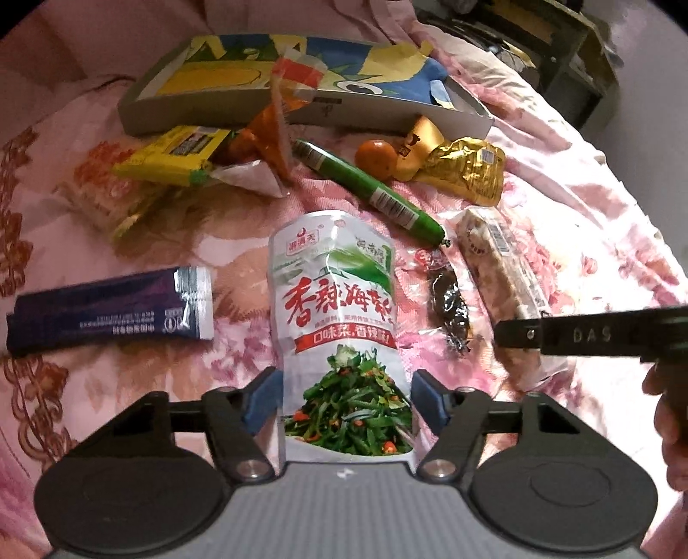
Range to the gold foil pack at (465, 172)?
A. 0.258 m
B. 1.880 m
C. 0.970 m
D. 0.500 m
A.
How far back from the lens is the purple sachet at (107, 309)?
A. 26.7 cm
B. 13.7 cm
B.
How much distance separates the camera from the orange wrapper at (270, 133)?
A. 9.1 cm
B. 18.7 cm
B.
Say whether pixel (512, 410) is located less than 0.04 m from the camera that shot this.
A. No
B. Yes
A.
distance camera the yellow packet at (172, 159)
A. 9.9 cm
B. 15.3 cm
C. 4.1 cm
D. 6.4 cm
B.
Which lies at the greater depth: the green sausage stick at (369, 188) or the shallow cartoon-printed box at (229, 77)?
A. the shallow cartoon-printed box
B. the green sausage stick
A.
